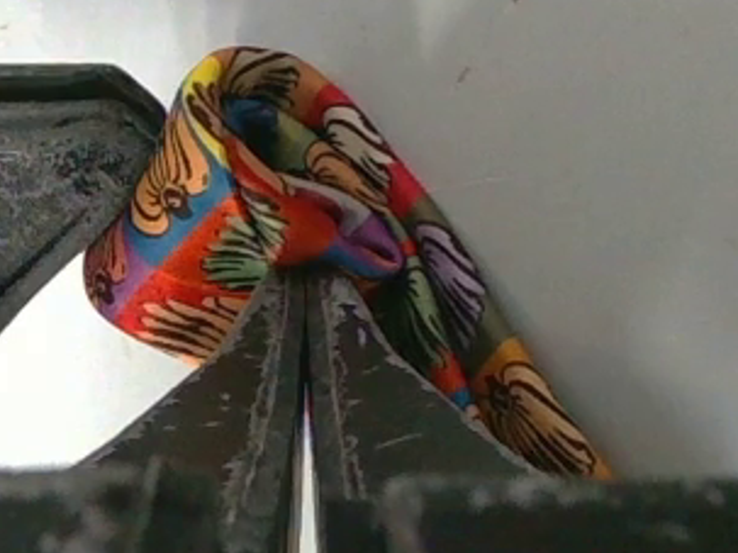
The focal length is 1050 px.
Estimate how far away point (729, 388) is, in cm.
11.3
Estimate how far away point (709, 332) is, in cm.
11.3
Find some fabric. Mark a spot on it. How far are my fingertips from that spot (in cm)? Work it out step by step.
Where the fingertips would meet: pixel (303, 286), depth ≈ 14.9 cm
Fabric: pixel (274, 188), depth ≈ 13.4 cm
Ahead = object depth - fingertip depth = 13.4 - 14.9 = -1.5 cm
Right of the fingertips ≈ -0.4 cm
Down from the fingertips ≈ -1.4 cm
Distance = sqrt(ahead^2 + right^2 + down^2) = sqrt((-1.5)^2 + (-0.4)^2 + (-1.4)^2) = 2.1 cm
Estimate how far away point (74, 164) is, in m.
0.145
